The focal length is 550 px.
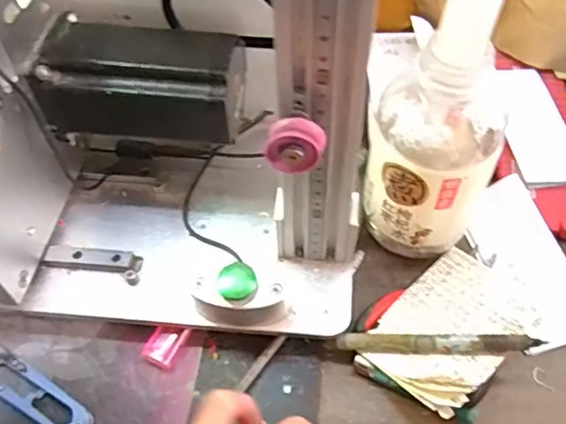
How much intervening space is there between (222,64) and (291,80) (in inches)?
3.47

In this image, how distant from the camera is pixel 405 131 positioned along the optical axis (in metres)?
0.292

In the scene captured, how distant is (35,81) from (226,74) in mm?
110

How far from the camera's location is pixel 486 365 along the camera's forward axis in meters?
0.313

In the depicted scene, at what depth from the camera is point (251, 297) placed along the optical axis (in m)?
0.318

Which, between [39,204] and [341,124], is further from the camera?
[39,204]

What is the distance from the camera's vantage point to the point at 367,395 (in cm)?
33.4

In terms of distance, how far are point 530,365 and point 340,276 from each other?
130mm

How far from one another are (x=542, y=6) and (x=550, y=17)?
0.011 m

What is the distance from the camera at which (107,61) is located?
0.325m

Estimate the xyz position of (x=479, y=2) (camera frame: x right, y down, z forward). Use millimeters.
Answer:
(92, -98, 255)

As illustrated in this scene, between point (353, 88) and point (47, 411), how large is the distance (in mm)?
253

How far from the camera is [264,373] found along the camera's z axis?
33.9cm

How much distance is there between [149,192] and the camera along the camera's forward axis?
0.396m

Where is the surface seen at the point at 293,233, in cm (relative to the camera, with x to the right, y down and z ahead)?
(0.7, 1.4, 35.4)

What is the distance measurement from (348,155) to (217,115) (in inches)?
3.54

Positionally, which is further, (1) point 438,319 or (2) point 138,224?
(2) point 138,224

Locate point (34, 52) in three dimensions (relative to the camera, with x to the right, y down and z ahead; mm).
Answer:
(-143, -93, 329)

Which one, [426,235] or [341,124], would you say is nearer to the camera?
[341,124]

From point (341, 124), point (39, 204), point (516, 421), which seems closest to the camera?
point (341, 124)

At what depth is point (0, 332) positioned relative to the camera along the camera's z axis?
0.363 meters

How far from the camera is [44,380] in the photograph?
337 mm

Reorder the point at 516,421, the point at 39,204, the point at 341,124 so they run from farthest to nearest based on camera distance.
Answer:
1. the point at 39,204
2. the point at 516,421
3. the point at 341,124
